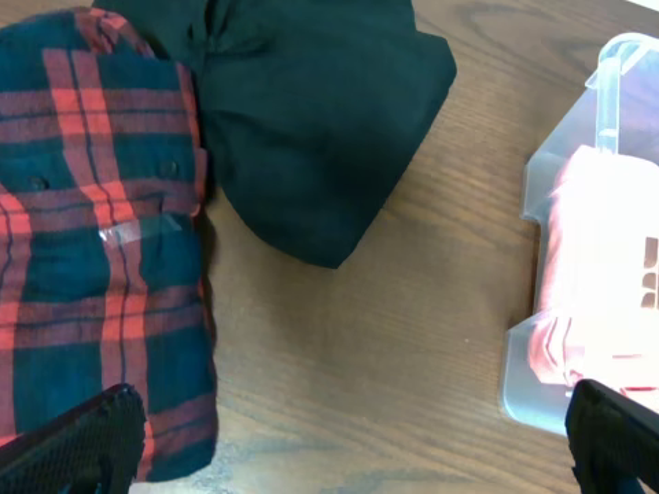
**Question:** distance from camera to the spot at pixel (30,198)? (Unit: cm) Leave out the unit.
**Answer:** 29.1

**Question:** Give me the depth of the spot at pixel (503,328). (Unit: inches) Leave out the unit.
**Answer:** 14.1

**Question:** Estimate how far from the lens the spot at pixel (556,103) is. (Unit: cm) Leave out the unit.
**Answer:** 43.8

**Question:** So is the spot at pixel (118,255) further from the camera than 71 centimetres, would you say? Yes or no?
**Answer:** No.

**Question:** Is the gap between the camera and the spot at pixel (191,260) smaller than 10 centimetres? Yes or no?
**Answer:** No.

